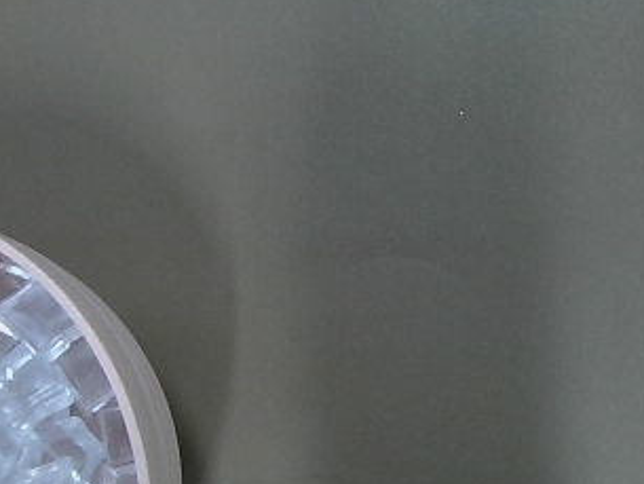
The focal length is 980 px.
Input: Can you tell how far pixel (233, 326) is from the camera? Answer in inches. Digits only.
Output: 15.2
Input: what is distance of pixel (188, 343) to the camera
Answer in inches. Digits only.
Output: 15.4
Input: How far are pixel (32, 385) and pixel (590, 174) from each other? Answer in inches. Digits only.
Output: 8.3
Input: Compute the norm of the vector from pixel (233, 326) to pixel (594, 199). Answer in inches. Digits only.
Output: 5.8
Input: I need the actual distance from pixel (195, 478) to pixel (188, 343), not the on-screen one. Answer in inches. Digits only.
Output: 2.1
